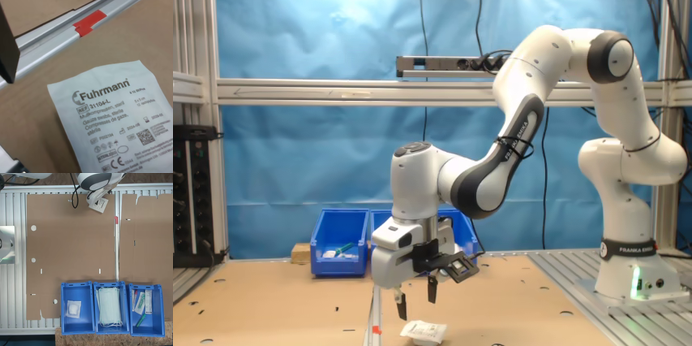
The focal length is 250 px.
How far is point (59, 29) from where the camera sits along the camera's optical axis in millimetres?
240

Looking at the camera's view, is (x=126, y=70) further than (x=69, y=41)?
No

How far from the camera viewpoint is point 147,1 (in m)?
0.275

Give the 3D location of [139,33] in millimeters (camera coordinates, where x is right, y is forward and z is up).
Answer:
(53, 243, 53)

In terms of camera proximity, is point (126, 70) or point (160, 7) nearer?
point (126, 70)

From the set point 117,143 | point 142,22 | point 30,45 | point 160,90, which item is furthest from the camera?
point 142,22

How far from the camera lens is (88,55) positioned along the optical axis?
22.0 cm

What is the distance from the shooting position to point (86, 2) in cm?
26.4

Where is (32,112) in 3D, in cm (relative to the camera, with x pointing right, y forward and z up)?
(-3.9, 18.3, -1.9)

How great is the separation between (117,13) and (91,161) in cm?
17.8

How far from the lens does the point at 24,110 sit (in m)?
0.183

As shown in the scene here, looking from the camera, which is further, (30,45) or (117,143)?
(30,45)

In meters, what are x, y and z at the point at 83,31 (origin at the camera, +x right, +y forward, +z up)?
(-0.003, 0.241, 0.053)

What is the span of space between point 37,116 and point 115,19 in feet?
0.432

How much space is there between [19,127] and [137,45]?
13.1 centimetres

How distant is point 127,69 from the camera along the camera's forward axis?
6.90 inches

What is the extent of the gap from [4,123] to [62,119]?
0.160ft

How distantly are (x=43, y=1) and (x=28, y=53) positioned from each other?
0.071m

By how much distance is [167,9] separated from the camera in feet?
0.887

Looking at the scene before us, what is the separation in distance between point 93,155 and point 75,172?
0.029 metres

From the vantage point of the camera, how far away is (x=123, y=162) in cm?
13.8

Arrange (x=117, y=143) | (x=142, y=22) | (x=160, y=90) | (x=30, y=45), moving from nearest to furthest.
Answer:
1. (x=117, y=143)
2. (x=160, y=90)
3. (x=30, y=45)
4. (x=142, y=22)

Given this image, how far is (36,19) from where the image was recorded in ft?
0.790
